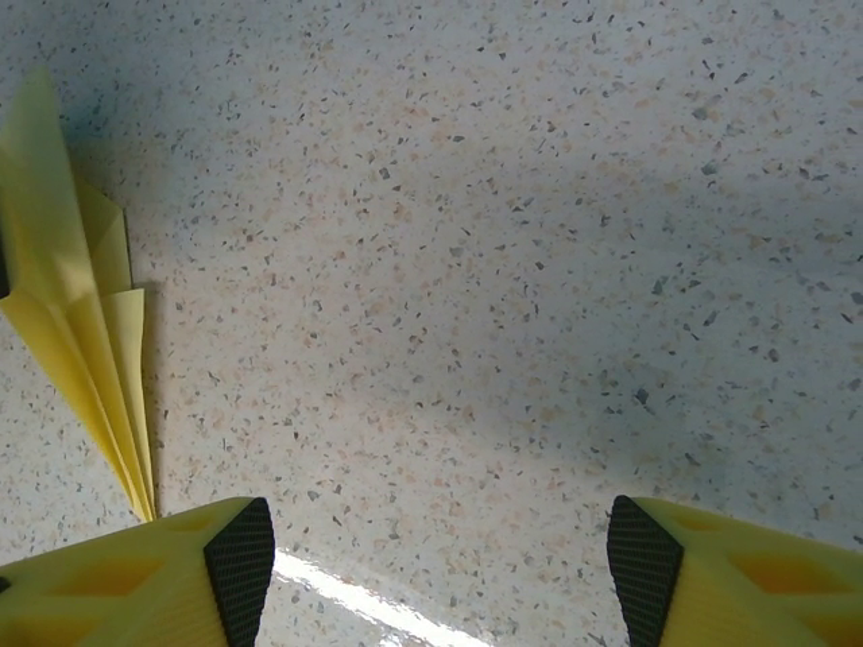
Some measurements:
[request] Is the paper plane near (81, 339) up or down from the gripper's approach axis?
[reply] In the gripper frame, the vertical direction toward the paper plane near (81, 339) is down.
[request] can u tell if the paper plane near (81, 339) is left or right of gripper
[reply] To bring the tool in line with the paper plane near (81, 339), nudge it left.
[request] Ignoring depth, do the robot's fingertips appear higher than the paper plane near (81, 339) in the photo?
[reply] No.
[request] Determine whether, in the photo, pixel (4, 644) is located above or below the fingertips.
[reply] In the photo, pixel (4, 644) is below the fingertips.
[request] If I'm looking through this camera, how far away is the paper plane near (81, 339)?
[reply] The distance between the lens and the paper plane near (81, 339) is 21.3 cm.
